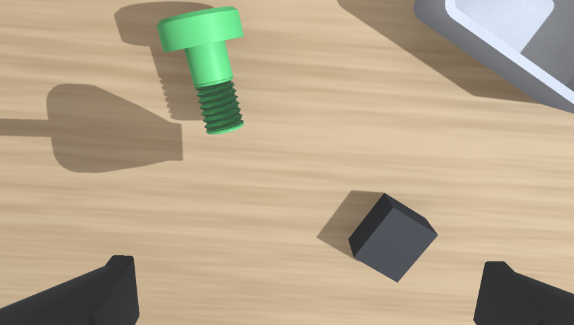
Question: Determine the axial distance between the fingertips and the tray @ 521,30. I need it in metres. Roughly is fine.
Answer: about 0.11 m

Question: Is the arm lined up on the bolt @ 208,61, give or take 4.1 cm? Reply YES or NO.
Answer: NO

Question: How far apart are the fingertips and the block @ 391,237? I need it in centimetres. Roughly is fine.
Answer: about 12 cm

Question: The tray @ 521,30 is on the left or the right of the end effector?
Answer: right

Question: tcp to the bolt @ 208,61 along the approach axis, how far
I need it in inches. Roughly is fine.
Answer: about 4 in

